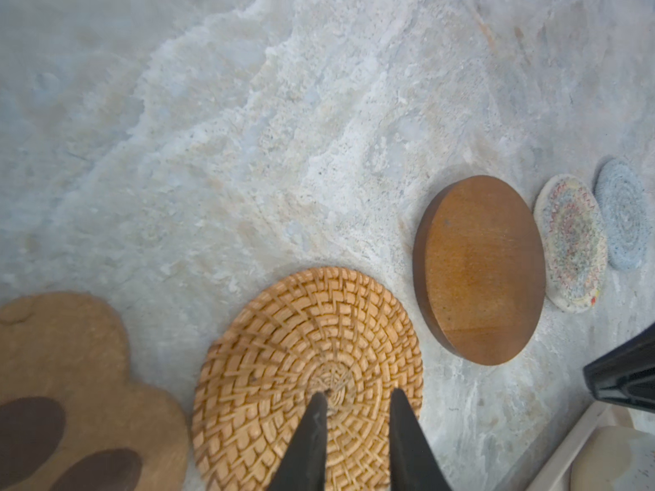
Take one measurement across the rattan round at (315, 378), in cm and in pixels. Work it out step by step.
True size ≈ 10.5 cm
Opposite edges: (199, 378), (422, 378)
Size in pixels = 422 - 199 = 223 px
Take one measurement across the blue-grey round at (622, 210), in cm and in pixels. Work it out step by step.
True size ≈ 10.6 cm
Opposite edges: (611, 158), (636, 268)
Size in pixels = √((636 - 611)² + (268 - 158)²) = 113 px
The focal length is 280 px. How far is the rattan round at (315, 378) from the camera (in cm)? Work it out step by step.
Distance = focal length × true size / size in pixels = 280 × 10.5 / 223 = 13.2 cm
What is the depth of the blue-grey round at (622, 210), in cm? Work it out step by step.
Distance = focal length × true size / size in pixels = 280 × 10.6 / 113 = 26.3 cm
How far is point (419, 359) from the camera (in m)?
0.150
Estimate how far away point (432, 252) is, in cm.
15.2
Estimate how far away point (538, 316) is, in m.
0.192
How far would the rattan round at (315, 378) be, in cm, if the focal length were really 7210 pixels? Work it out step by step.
Distance = focal length × true size / size in pixels = 7210 × 10.5 / 223 = 339.5 cm
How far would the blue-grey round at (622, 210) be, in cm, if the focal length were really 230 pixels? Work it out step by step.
Distance = focal length × true size / size in pixels = 230 × 10.6 / 113 = 21.6 cm
